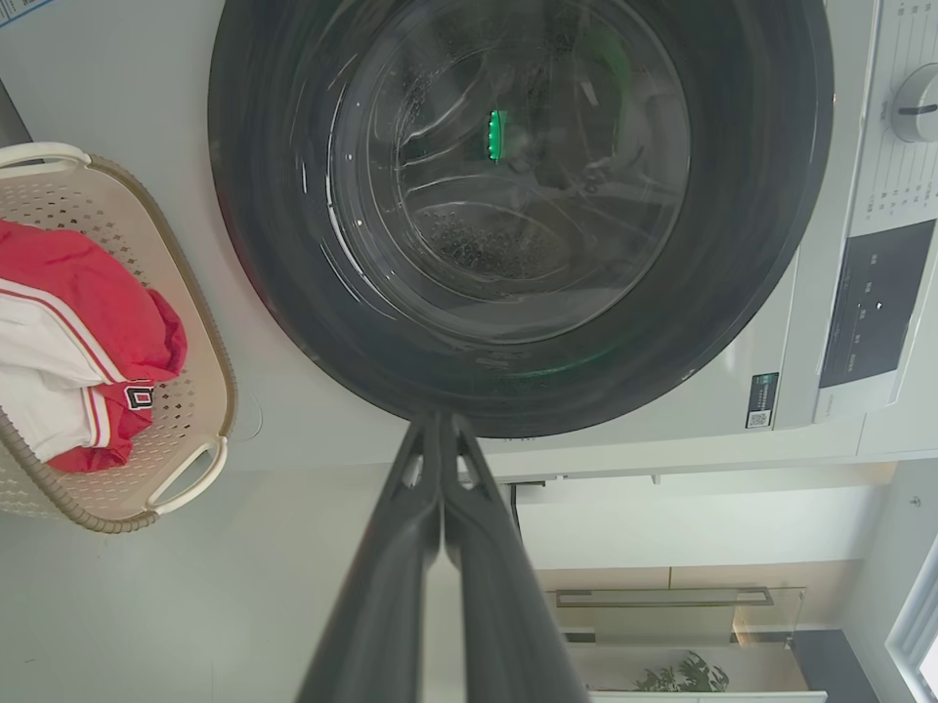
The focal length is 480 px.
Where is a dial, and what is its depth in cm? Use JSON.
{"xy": [936, 99], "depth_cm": 34.9}
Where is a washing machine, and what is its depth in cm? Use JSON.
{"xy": [710, 191], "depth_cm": 39.5}
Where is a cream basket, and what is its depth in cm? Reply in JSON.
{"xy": [67, 191], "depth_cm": 37.0}
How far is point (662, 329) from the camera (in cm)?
44.3
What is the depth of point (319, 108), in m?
0.41
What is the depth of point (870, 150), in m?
0.38
